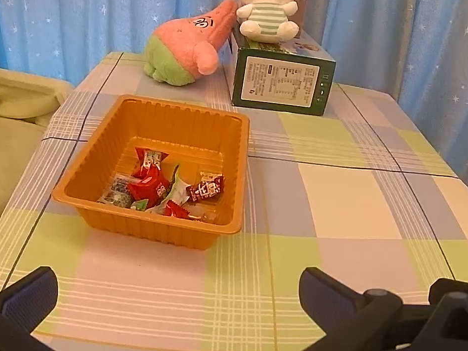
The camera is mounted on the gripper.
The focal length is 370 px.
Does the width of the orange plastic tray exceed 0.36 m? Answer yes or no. No
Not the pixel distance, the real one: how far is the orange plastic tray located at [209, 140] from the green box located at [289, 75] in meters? Approximately 0.249 m
